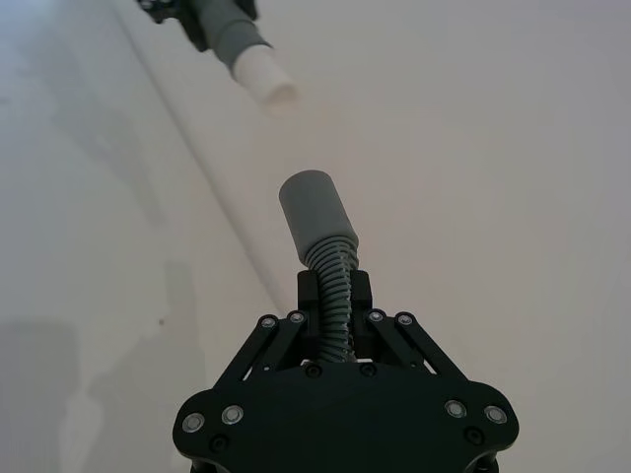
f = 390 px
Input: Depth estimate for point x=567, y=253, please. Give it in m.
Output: 0.395 m
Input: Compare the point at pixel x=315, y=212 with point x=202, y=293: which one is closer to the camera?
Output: the point at pixel x=315, y=212
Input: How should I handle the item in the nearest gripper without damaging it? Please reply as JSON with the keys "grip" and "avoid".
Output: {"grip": "hold it gently but firmly near the smooth end", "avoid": "crushing or sharply bending the ribbed part"}
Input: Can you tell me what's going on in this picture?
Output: A black gripper in the foreground holds a grey ribbed hose with a smooth grey end. Another dark device at the upper left holds a grey piece with a white, blurry end pointing towards it. Behind them is a plain pale surface with soft shadows.
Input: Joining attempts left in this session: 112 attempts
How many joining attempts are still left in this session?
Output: There are 112 attempts left.
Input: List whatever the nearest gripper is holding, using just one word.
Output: Hose
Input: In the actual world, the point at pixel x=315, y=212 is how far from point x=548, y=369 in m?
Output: 0.319 m
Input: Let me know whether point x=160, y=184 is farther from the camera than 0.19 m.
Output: yes
